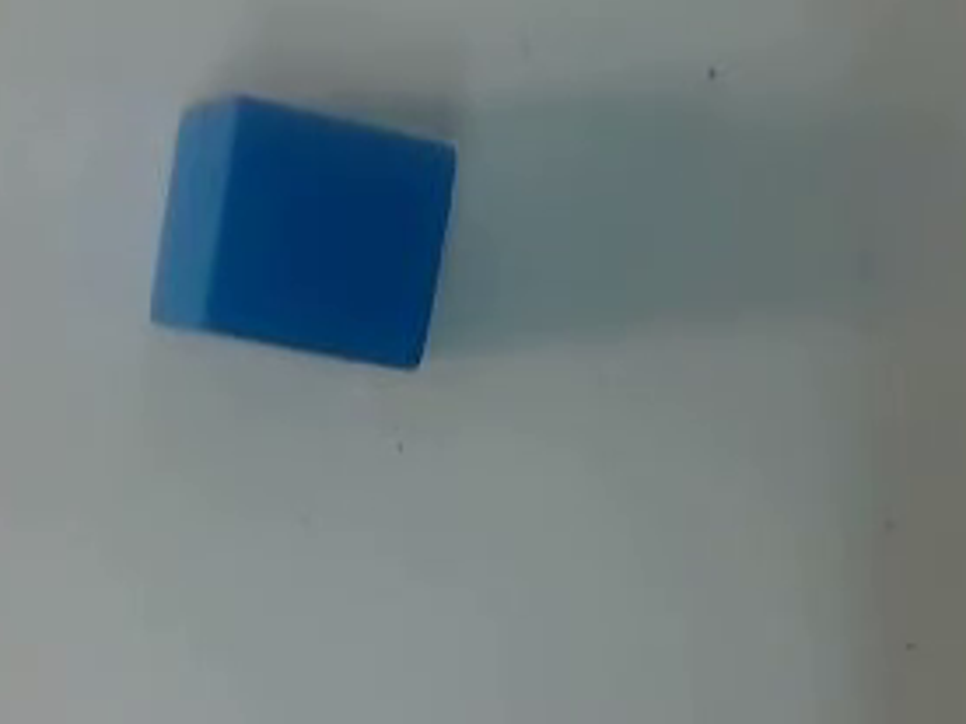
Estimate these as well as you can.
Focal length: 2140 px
Does the width of the small blue cube exceed 5 cm?
Answer:
no
Quick one: depth of the small blue cube? Round it.
Answer:
~26 cm
